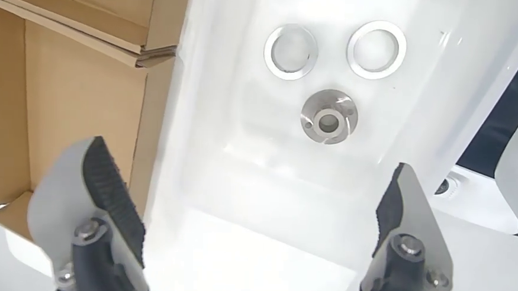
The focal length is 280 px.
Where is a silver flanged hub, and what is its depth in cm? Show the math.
Location: (329, 112)
Edges: (301, 116), (357, 116)
Apparent span = 357 − 301 = 56 px
Physical span ≈ 5.5 cm
Distance from the camera = focal length × physical span ÷ apparent span = 280 × 5.5 ÷ 56 = 27.5 cm
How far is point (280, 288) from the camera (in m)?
0.409
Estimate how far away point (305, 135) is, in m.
0.304
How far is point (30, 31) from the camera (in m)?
0.330
